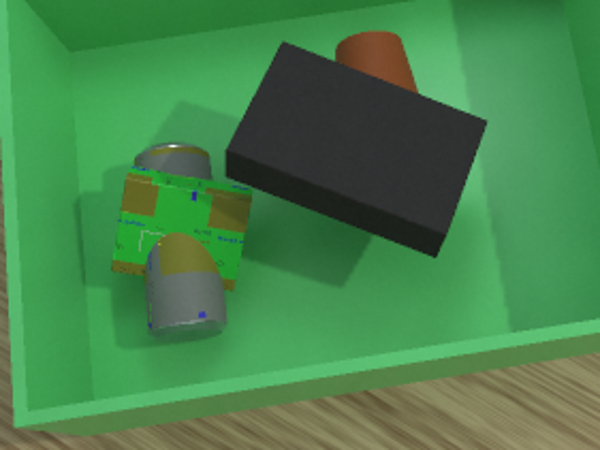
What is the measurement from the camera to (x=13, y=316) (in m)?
0.618

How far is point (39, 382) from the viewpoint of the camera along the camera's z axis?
62.6 centimetres

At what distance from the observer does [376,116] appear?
0.627 m

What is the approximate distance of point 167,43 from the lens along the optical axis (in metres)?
0.780

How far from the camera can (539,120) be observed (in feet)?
2.376

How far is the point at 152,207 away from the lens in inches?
26.71

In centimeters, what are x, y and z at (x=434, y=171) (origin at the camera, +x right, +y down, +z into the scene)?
(8.4, -3.4, 61.2)

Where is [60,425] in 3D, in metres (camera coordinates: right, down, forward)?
(-0.143, 0.122, 0.625)

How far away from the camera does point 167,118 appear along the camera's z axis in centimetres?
76.5

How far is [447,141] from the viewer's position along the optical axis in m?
0.622

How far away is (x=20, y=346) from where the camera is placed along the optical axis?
2.009ft

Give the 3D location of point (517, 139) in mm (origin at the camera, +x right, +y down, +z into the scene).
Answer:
(163, -64, 723)
